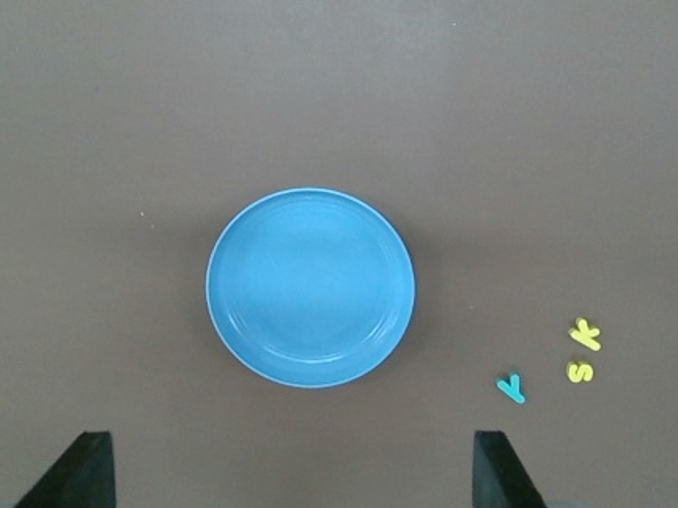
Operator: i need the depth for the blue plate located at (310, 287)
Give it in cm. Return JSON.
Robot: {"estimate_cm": 60.2}
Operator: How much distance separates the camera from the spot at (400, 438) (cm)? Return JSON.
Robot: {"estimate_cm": 64.6}
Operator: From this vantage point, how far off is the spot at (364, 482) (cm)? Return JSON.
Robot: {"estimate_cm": 65.8}
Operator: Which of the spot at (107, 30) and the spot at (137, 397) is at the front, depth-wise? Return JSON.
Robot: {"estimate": "spot at (107, 30)"}
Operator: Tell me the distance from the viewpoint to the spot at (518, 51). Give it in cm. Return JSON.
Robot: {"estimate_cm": 55.0}
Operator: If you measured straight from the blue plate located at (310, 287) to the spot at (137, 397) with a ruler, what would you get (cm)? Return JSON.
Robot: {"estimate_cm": 21.7}
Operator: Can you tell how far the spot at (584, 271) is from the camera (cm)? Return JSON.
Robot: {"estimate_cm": 60.1}
